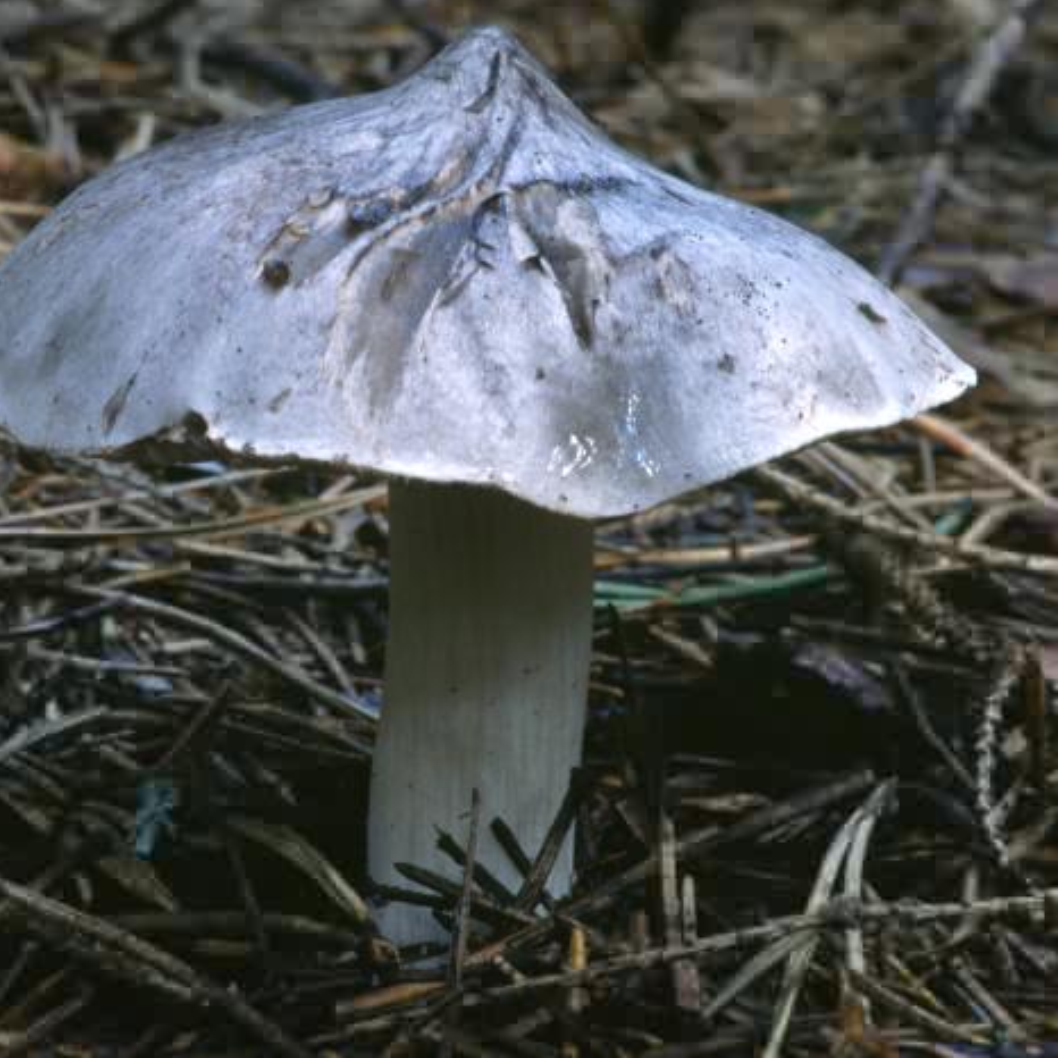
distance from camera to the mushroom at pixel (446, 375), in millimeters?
142 millimetres.
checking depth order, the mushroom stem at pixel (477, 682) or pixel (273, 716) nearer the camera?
The mushroom stem at pixel (477, 682).
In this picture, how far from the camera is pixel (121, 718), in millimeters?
191 millimetres.
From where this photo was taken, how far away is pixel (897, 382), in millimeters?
154 millimetres.
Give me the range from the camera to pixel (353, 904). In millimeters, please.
171 millimetres.
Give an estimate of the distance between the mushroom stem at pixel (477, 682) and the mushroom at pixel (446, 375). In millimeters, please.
34 millimetres.
